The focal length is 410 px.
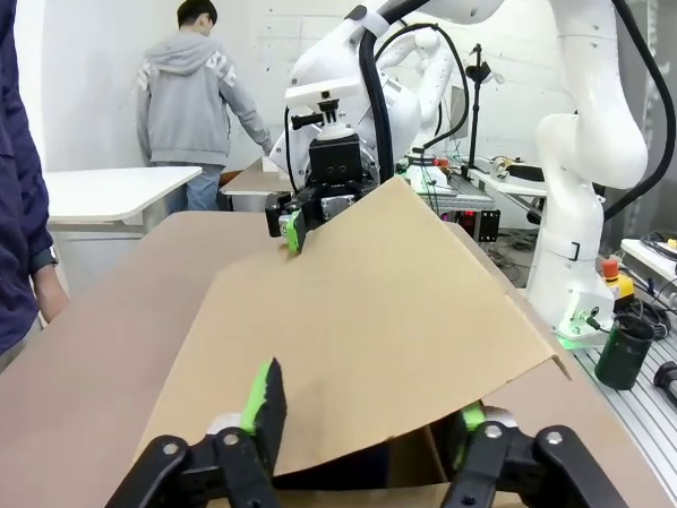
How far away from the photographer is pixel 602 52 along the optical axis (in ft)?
1.551

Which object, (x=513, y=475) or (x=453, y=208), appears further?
(x=453, y=208)

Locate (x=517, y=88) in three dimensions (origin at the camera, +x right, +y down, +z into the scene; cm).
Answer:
(147.1, -135.1, 296.0)

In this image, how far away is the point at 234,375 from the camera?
0.669ft

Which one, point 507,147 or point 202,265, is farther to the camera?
point 507,147

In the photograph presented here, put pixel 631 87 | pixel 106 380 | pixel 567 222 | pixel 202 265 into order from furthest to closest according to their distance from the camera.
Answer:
pixel 631 87 → pixel 567 222 → pixel 202 265 → pixel 106 380

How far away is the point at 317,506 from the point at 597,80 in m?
0.641

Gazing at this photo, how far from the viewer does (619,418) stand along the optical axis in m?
0.475

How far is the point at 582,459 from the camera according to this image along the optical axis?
8.7 centimetres

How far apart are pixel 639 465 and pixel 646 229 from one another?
3.269m

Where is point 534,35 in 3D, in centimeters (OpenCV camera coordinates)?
(162.7, -180.4, 279.0)

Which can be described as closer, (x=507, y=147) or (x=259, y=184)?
(x=259, y=184)

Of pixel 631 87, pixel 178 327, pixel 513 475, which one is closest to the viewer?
pixel 513 475

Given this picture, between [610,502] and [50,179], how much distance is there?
1499 millimetres

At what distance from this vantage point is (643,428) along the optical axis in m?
0.443

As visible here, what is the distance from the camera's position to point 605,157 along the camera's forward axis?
52.1 centimetres

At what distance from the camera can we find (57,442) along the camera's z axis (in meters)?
0.243

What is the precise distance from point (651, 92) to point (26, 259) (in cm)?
364.2

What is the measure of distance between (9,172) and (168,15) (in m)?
2.799

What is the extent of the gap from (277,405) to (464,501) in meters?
0.076

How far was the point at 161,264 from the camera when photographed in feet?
1.849

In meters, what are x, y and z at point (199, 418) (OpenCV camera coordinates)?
(-0.068, 0.081, 0.183)

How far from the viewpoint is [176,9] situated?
2.556 meters
